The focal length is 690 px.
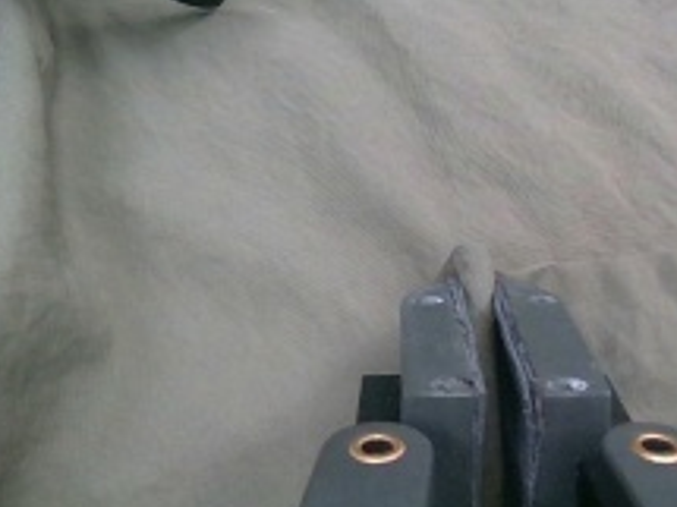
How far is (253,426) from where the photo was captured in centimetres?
9.6

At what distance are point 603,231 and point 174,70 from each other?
0.350ft

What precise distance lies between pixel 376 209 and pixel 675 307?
53 millimetres

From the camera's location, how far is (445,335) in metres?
0.085

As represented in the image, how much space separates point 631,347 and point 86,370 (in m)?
0.083

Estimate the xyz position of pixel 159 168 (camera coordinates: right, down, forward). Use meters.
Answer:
(-0.035, -0.017, 0.142)

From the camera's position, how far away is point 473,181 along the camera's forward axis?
12.4cm

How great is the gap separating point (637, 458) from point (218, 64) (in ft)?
0.435

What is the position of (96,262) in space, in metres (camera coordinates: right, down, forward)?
(-0.042, 0.002, 0.127)

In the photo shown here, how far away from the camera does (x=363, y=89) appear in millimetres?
148

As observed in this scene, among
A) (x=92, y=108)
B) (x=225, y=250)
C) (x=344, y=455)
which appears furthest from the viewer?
(x=92, y=108)

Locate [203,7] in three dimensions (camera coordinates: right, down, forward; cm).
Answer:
(-3.2, -5.9, 17.5)

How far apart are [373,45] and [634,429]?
11.5cm

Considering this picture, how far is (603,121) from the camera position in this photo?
0.137 meters

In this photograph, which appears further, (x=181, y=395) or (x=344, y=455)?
(x=181, y=395)

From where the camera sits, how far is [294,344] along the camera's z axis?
4.09 inches

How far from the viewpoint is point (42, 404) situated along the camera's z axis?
0.351ft

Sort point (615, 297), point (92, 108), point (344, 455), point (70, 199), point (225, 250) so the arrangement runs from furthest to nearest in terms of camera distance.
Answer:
1. point (92, 108)
2. point (70, 199)
3. point (225, 250)
4. point (615, 297)
5. point (344, 455)

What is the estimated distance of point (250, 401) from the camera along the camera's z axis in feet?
0.323

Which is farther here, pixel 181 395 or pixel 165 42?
pixel 165 42

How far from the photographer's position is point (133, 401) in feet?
0.342

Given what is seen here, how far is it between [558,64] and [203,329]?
96 millimetres
